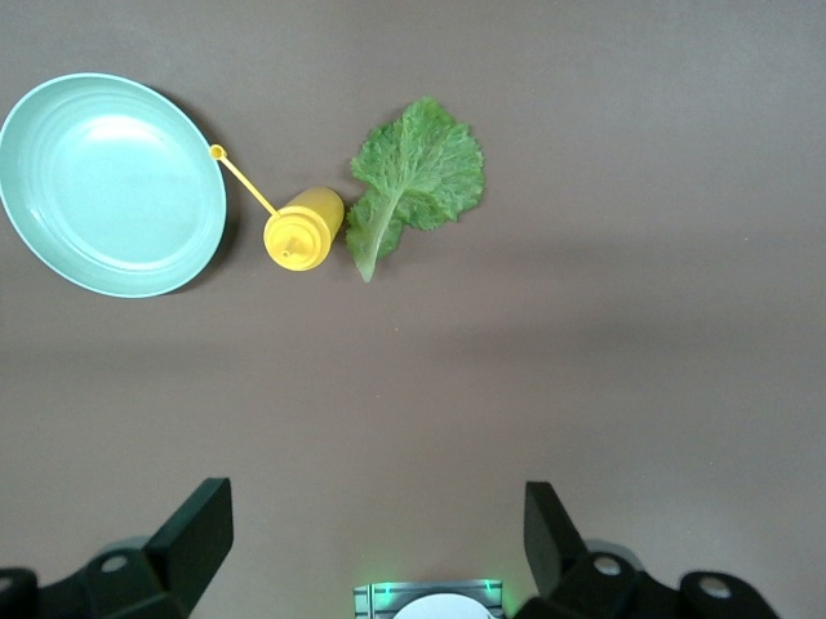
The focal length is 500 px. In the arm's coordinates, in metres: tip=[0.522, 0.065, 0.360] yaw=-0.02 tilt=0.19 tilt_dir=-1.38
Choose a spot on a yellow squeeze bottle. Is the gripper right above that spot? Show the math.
Yellow squeeze bottle: pixel (303, 231)
Where the gripper would land: (386, 263)
Offset right in the picture ~ -0.054 m
Offset up in the picture ~ 0.057 m
Picture right, in the arm's axes = (cos(yaw), sin(yaw)) = (cos(-0.02), sin(-0.02)) = (1.000, -0.020)
Picture up, in the arm's axes = (-sin(yaw), cos(yaw)) = (0.020, 1.000)
Move = offset right * picture right + offset up * picture up = -0.054 * (1.000, -0.020) + 0.057 * (0.020, 1.000) = (-0.053, 0.058) m
New position = tip + move = (0.522, 0.065) + (-0.053, 0.058) = (0.469, 0.123) m
Length of the move = sqrt((-0.053)**2 + 0.058**2) = 0.079 m
Lined up (within 0.02 m)? 0.079 >= 0.02, so no
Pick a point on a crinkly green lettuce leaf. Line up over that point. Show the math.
Crinkly green lettuce leaf: pixel (416, 174)
Where the gripper would land: (386, 263)
Offset right in the picture ~ 0.030 m
Offset up in the picture ~ 0.089 m
Picture right, in the arm's axes = (cos(yaw), sin(yaw)) = (cos(-0.02), sin(-0.02)) = (1.000, -0.020)
Picture up, in the arm's axes = (-sin(yaw), cos(yaw)) = (0.020, 1.000)
Move = offset right * picture right + offset up * picture up = 0.030 * (1.000, -0.020) + 0.089 * (0.020, 1.000) = (0.032, 0.088) m
New position = tip + move = (0.522, 0.065) + (0.032, 0.088) = (0.554, 0.153) m
Length of the move = sqrt(0.032**2 + 0.088**2) = 0.094 m
Lined up before moving (within 0.02 m)? 0.094 >= 0.02, so no
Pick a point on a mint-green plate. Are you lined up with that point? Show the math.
Mint-green plate: pixel (110, 185)
Where the gripper would land: (386, 263)
Offset right in the picture ~ -0.257 m
Offset up in the picture ~ 0.085 m
Picture right, in the arm's axes = (cos(yaw), sin(yaw)) = (cos(-0.02), sin(-0.02)) = (1.000, -0.020)
Picture up, in the arm's axes = (-sin(yaw), cos(yaw)) = (0.020, 1.000)
Move = offset right * picture right + offset up * picture up = -0.257 * (1.000, -0.020) + 0.085 * (0.020, 1.000) = (-0.255, 0.090) m
New position = tip + move = (0.522, 0.065) + (-0.255, 0.090) = (0.267, 0.155) m
Length of the move = sqrt((-0.255)**2 + 0.090**2) = 0.270 m
Lined up (within 0.02 m)? 0.270 >= 0.02, so no
